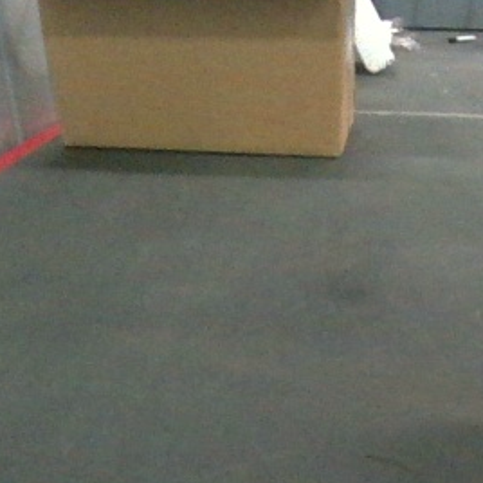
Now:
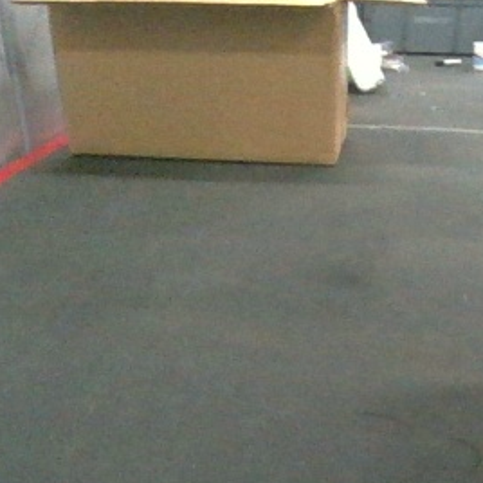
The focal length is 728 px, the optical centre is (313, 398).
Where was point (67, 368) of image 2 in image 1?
[44, 400]
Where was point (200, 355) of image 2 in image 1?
[189, 385]
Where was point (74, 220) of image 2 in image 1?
[63, 223]
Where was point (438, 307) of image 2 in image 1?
[448, 325]
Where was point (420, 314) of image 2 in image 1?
[429, 333]
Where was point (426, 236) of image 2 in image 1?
[436, 240]
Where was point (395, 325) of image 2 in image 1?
[401, 347]
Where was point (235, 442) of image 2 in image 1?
out of view
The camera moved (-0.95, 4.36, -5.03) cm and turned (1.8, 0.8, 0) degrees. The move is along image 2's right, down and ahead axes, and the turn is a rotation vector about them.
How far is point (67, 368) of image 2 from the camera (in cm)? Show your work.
Match in image 1: (44, 400)
Lens distortion: small
Corrected for the turn = (44, 400) rotated by (-1.8, -0.8, 0) degrees = (32, 423)
Shift in y = 423 - 368 = 55 px
Pixels from centre = 423 - 398 = 25 px
Depth = (focal length × move down - pixels from centre × move ahead) / shift = (728 × 4.36 - 25 × (-5.03)) / 55 = (3174.08 - (-125.75)) / 55 = 3299.83 / 55 = 60.0 cm
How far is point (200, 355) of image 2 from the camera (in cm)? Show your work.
Match in image 1: (189, 385)
Lens distortion: small
Corrected for the turn = (189, 385) rotated by (-1.8, -0.8, 0) degrees = (179, 408)
Shift in y = 408 - 355 = 53 px
Pixels from centre = 408 - 398 = 10 px
Depth = (focal length × move down - pixels from centre × move ahead) / shift = (728 × 4.36 - 10 × (-5.03)) / 53 = (3174.08 - (-50.3)) / 53 = 3224.38 / 53 = 60.8 cm
